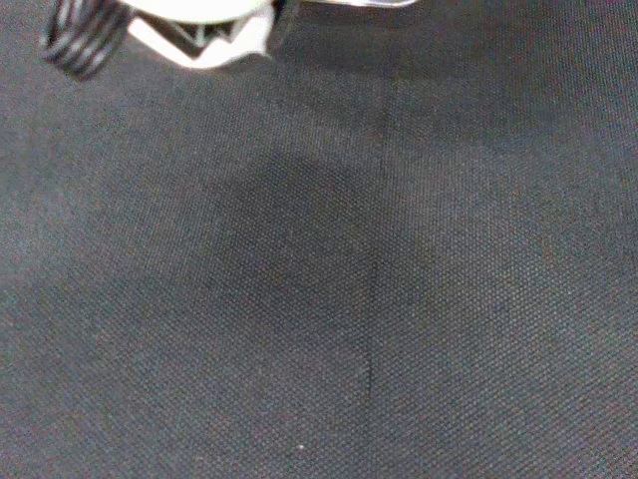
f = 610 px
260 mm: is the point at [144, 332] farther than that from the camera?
nope
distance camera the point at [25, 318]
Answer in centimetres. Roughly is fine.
approximately 12 cm
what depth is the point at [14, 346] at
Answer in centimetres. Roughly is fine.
approximately 12 cm
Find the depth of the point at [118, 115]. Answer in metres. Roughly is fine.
approximately 0.14 m
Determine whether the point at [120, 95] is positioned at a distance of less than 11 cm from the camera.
nope
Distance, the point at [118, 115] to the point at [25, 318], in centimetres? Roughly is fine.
approximately 5 cm
